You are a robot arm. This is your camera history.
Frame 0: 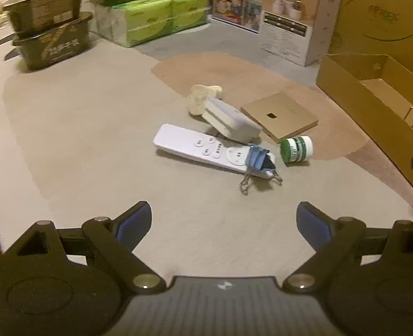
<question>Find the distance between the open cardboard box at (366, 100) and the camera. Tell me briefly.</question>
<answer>About 13.5 inches from the camera.</answer>
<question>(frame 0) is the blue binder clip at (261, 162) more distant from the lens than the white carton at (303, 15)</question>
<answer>No</answer>
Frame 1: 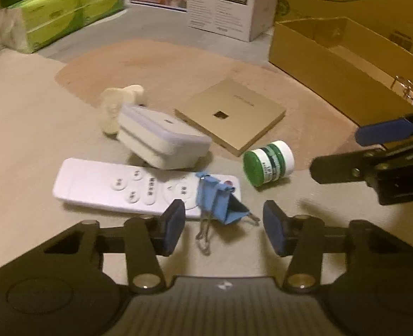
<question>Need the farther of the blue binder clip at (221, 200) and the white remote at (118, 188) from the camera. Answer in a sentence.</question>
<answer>The white remote is further.</answer>
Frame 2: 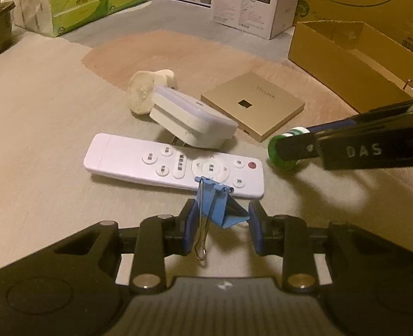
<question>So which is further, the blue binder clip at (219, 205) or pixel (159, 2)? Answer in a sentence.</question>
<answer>The more distant is pixel (159, 2).</answer>
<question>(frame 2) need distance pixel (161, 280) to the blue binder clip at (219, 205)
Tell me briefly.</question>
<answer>Just about 3.4 inches.</answer>
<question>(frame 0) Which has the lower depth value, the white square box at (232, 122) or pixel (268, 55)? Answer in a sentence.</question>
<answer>That would be the white square box at (232, 122).</answer>
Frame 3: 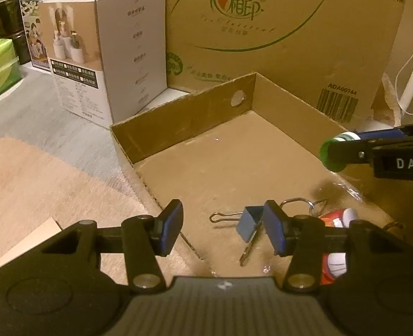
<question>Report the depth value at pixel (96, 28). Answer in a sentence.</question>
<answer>Pixel (96, 28) sits about 9.5 inches away.</answer>
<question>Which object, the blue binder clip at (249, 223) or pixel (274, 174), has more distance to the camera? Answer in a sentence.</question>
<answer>Pixel (274, 174) is further away.</answer>
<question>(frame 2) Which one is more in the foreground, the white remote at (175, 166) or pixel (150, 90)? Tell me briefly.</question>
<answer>The white remote at (175, 166), I think.</answer>
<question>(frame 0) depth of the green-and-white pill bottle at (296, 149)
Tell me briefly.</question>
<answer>Estimated at 11.8 inches.</answer>
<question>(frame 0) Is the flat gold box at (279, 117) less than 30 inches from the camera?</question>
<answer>Yes</answer>
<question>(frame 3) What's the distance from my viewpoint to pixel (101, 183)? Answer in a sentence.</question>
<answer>The camera is 11.3 inches from pixel (101, 183).</answer>
